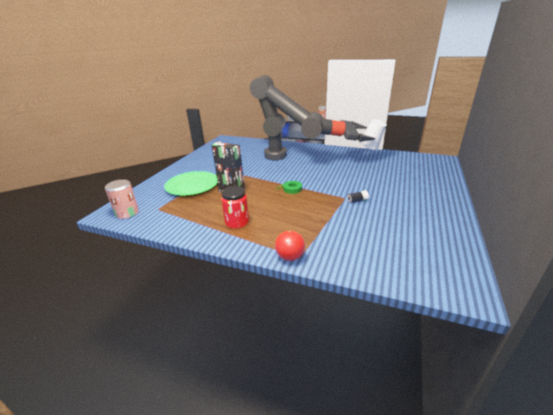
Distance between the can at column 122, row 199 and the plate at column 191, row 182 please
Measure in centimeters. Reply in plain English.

Straight-line distance, the can at column 122, row 199 to the plate at column 191, row 182: 28.9 centimetres.

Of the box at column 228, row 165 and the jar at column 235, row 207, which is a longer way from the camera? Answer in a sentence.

Of the two, the box at column 228, row 165 and the jar at column 235, row 207, the farther is the box.

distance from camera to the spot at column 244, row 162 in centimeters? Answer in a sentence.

In this image, the depth of the spot at column 244, row 162 is roughly 135.0 centimetres.

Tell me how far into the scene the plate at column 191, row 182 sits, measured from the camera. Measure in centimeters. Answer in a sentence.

Measured from the camera, the plate at column 191, row 182 is 118.7 centimetres away.

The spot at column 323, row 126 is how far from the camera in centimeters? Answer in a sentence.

In this image, the depth of the spot at column 323, row 126 is roughly 116.2 centimetres.

